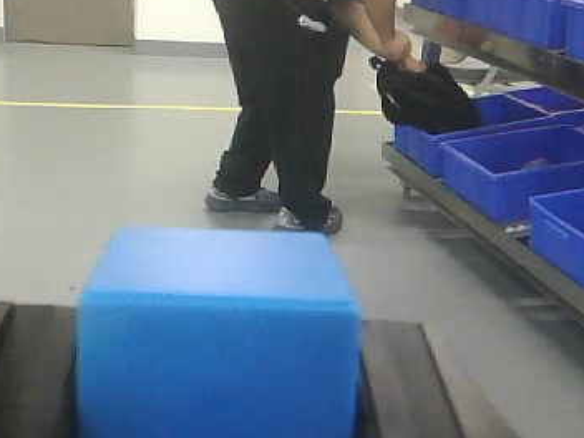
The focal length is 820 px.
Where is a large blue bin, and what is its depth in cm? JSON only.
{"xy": [583, 218], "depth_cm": 218.9}
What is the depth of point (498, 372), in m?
2.005
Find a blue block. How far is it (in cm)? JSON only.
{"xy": [221, 334], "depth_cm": 9.6}
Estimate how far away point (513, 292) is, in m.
2.410
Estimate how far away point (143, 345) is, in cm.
9.7
